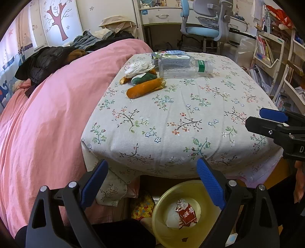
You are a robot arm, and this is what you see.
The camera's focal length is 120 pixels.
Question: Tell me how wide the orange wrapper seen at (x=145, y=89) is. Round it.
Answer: 3 cm.

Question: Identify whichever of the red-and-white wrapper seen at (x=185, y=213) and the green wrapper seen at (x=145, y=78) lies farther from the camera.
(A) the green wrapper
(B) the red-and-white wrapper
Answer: B

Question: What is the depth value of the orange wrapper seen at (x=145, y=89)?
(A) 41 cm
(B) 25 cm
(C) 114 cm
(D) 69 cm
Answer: B

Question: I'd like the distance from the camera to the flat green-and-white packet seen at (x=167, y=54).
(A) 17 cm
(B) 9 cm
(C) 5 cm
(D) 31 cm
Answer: D

